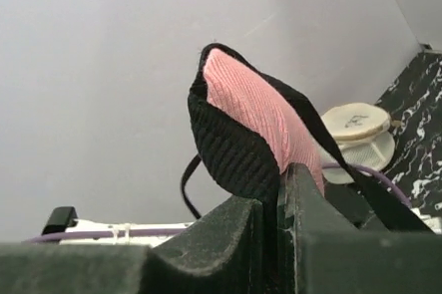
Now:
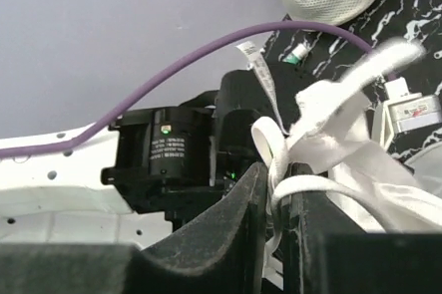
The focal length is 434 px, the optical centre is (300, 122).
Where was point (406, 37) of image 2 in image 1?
[413, 192]
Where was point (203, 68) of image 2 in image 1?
hidden
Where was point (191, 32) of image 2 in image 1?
hidden
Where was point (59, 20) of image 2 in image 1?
[149, 160]
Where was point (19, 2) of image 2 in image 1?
[126, 145]
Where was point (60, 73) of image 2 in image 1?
[139, 201]
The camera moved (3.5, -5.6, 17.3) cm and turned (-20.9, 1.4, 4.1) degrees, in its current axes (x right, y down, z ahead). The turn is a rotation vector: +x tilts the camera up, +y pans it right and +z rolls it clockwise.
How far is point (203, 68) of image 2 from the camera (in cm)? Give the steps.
Match in image 1: hidden, so can't triangulate
Depth by eye ≈ 78.7 cm
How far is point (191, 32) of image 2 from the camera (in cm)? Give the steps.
Match in image 1: hidden, so can't triangulate
Depth by eye ≈ 74.5 cm
